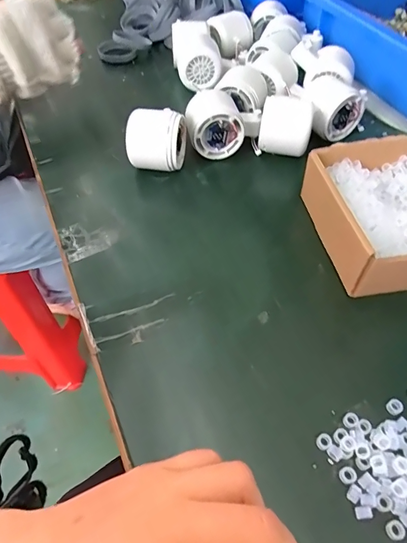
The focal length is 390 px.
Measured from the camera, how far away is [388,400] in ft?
0.869

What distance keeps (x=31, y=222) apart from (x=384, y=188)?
1.608ft

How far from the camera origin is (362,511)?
22.3 centimetres

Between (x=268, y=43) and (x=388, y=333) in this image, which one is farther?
(x=268, y=43)

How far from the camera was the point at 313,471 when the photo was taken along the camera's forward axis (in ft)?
0.788

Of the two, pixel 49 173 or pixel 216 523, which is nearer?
pixel 216 523

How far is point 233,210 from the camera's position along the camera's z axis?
41.5cm

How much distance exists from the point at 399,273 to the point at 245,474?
20.2cm

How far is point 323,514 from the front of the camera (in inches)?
8.89

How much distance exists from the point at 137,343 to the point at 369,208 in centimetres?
22.4

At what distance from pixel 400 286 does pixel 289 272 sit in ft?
0.296

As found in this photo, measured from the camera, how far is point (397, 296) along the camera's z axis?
32.0 cm

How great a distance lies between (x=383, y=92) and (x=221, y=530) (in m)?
0.523

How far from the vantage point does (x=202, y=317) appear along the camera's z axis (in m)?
0.304

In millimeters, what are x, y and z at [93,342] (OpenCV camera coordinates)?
(-81, 52, 285)

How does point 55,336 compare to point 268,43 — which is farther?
point 55,336

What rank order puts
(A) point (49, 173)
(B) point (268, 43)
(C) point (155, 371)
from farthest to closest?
(B) point (268, 43) > (A) point (49, 173) > (C) point (155, 371)

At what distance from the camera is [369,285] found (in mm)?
307

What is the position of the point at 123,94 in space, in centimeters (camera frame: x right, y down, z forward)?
(-11.7, -25.9, 56.6)

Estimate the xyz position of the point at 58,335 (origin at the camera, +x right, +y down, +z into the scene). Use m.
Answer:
(-0.376, 0.166, 1.002)

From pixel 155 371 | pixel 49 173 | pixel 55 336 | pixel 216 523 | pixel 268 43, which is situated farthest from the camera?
pixel 55 336

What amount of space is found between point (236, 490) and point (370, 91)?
0.496 meters

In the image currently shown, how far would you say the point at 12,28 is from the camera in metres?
0.418
